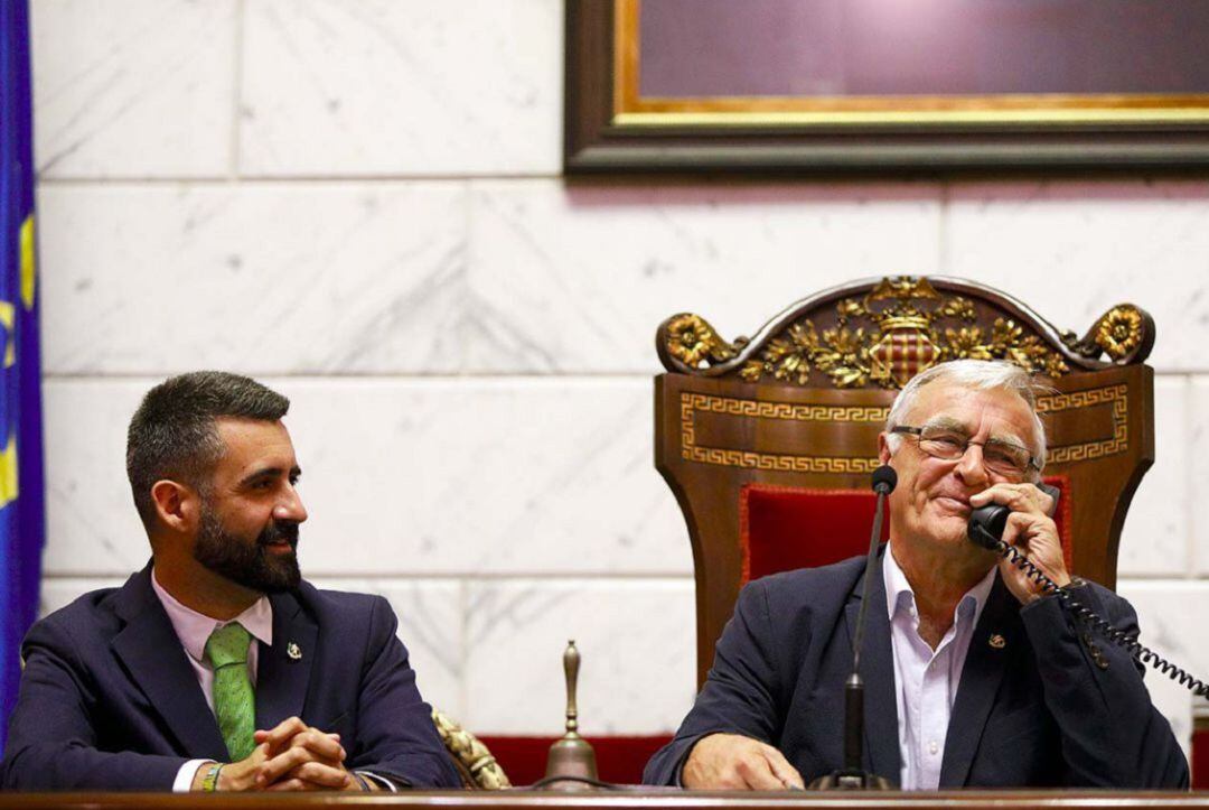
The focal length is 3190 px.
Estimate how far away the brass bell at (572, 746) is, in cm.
412.9
